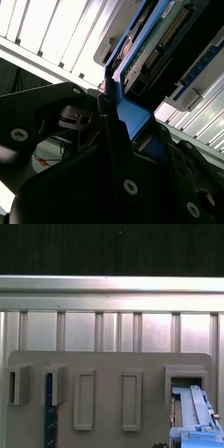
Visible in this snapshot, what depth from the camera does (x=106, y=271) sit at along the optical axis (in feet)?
3.793

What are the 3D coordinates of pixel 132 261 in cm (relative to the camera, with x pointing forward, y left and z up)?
(113.5, -7.1, 25.8)

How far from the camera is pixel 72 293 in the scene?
0.348 m

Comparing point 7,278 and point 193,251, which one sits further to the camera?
point 193,251

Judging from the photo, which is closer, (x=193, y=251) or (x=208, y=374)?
(x=208, y=374)

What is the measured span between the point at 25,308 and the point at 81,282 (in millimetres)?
62

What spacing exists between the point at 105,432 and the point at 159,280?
0.531 ft

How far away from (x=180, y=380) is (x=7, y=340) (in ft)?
0.598

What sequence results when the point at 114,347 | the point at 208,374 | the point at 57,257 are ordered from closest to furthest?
the point at 208,374, the point at 114,347, the point at 57,257

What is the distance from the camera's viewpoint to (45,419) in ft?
1.065

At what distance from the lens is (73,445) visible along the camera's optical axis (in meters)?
0.344

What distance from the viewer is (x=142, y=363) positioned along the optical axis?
32.9 centimetres

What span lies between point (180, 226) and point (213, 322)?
861 millimetres

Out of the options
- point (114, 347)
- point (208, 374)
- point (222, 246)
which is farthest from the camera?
point (222, 246)

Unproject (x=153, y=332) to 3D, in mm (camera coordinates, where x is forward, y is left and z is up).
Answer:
(335, -43, 4)

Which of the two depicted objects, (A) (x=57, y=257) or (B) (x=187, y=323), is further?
(A) (x=57, y=257)

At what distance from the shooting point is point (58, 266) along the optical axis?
1.194m

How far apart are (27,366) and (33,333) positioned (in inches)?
1.35

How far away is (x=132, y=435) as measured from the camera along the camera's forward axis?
0.332 metres

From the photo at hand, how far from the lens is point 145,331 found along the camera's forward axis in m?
0.337

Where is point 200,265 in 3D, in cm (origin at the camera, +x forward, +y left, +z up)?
(108.5, -30.1, 24.0)

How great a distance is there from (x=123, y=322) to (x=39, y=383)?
0.103 metres

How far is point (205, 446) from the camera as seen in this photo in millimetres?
131
